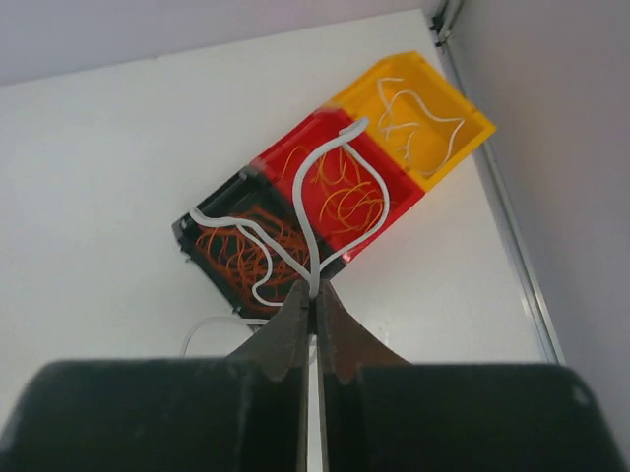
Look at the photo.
- How much distance separates the camera from the spot at (59, 33)? Answer in metres.
= 0.474
- Work out how much farther the spot at (558, 71) lies from the camera than the spot at (508, 448) does. Answer in metres.
= 0.383
- From the spot at (192, 272), how far is the spot at (102, 199)? Answer in metres.
= 0.158
- Estimate the true distance between the spot at (226, 244) and the spot at (508, 448). Answer in metres.
= 0.425
- the depth at the spot at (192, 272)? Answer in metres.
= 0.483
- If I drew a straight line from the spot at (234, 45) to the spot at (59, 33), how long would it be? Answer in metres.
= 0.218
